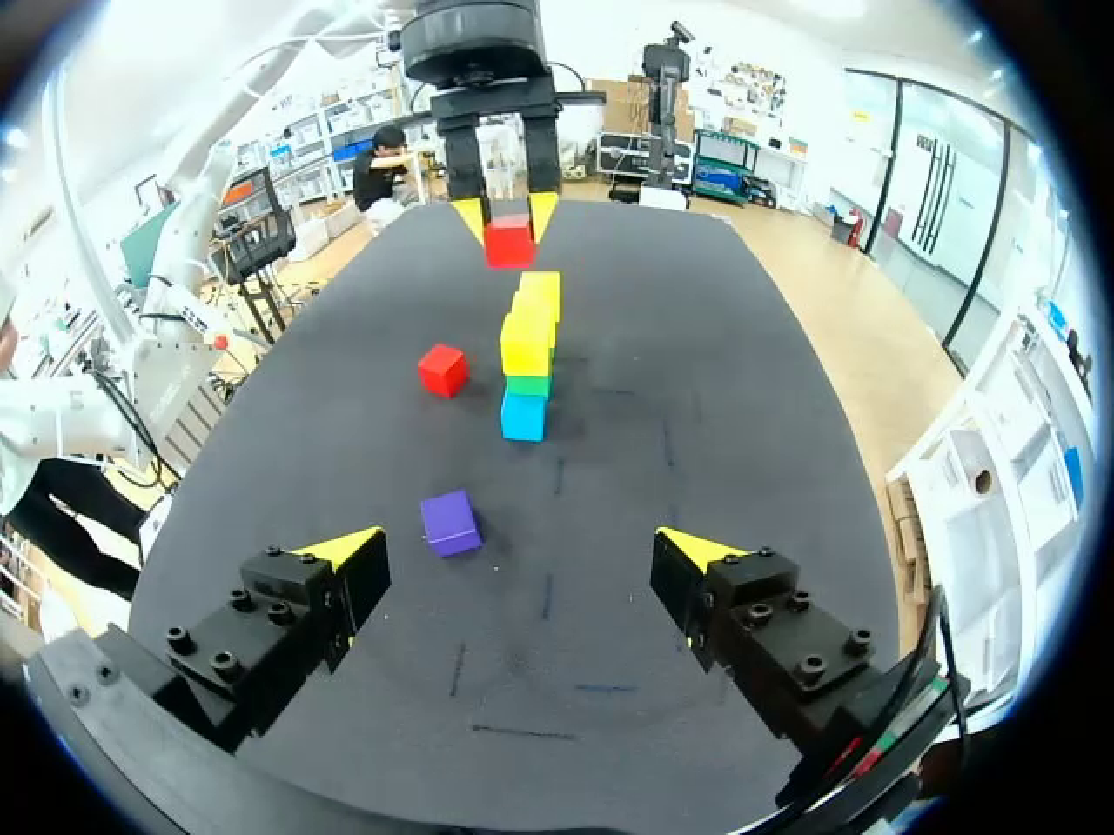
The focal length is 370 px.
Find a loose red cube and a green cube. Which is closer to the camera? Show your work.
Loose red cube: pixel (442, 371), depth ≈ 29.8 cm
Green cube: pixel (528, 387), depth ≈ 26.2 cm
Depths: 26.2 < 29.8
Answer: green cube
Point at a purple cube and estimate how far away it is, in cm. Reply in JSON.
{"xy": [449, 521], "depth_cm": 20.9}
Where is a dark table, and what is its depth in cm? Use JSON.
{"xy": [731, 435], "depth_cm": 27.1}
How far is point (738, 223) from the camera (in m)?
2.610
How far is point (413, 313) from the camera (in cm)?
41.1
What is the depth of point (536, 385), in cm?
25.9
